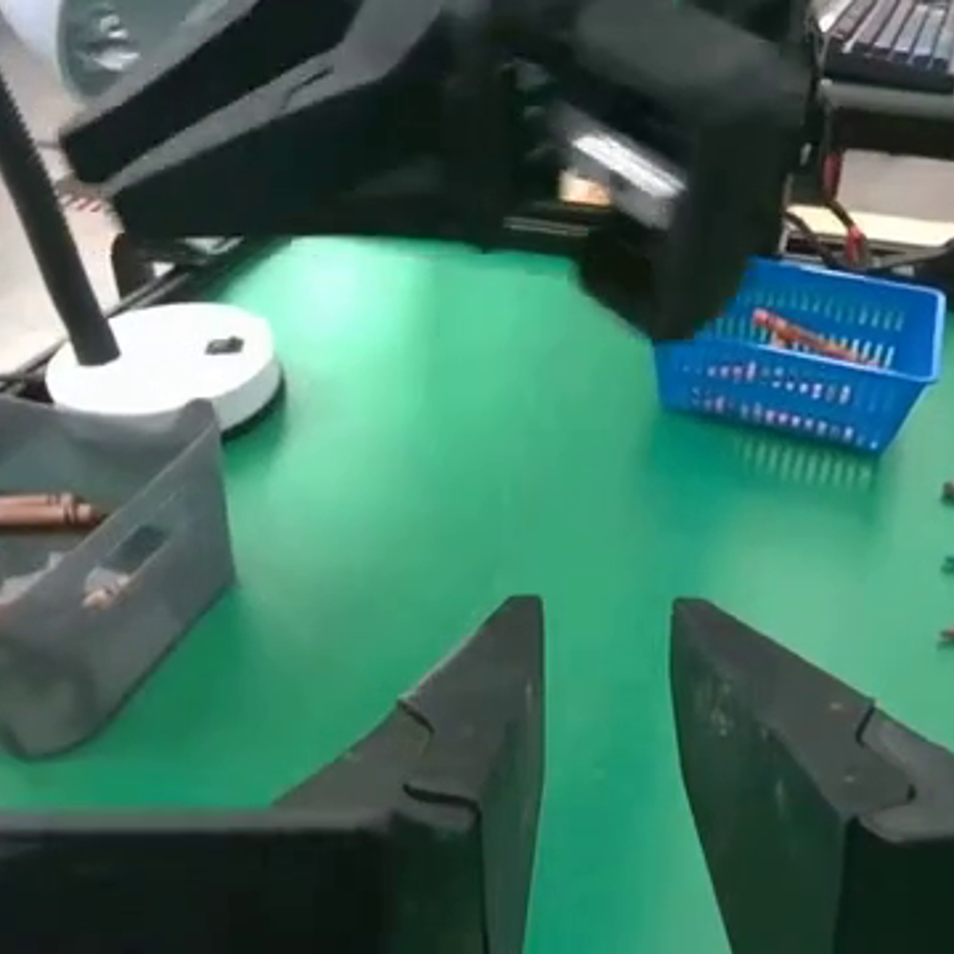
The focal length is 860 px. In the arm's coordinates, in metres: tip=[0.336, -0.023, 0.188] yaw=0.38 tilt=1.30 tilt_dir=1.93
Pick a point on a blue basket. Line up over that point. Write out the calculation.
Blue basket: at (804, 359)
Going straight down, the gripper lands: below the picture
Gap right in the picture ≈ 0.135 m
Gap up in the picture ≈ 0.319 m
Picture right, in the arm's axes = (cos(yaw), sin(yaw)) = (cos(0.38), sin(0.38)) = (0.929, 0.371)
Picture up, in the arm's axes = (-sin(yaw), cos(yaw)) = (-0.371, 0.929)
Move = gap right × picture right + gap up × picture up = 0.135 × (0.929, 0.371) + 0.319 × (-0.371, 0.929) = (0.007, 0.346) m
New position = tip + move = (0.336, -0.023) + (0.007, 0.346) = (0.343, 0.323) m
Length of the move = √(0.007² + 0.346²) = 0.346 m
Lined up already (within 0.02 m)? 0.346 ≥ 0.02, so no
